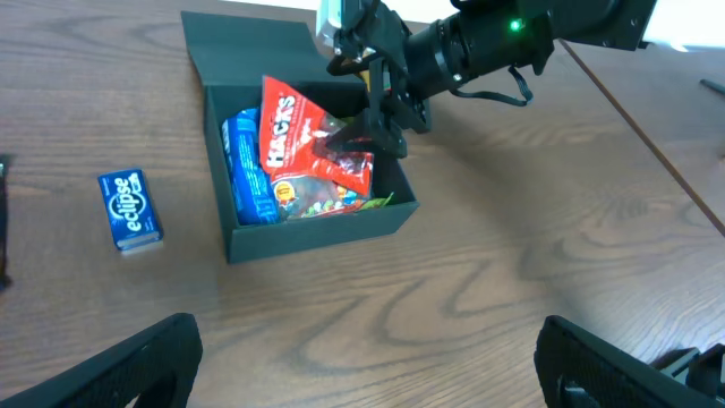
<question>If the camera image is displayed rotated a half-turn, which side, left or right, would the blue Eclipse gum pack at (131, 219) be on relative to the blue packet at (255, 202)?</question>
<answer>right</answer>
<question>Camera's view: is leftward or rightward the way to push the blue Eclipse gum pack so it ends up touching the blue packet at (255, 202)?</question>
<answer>rightward</answer>
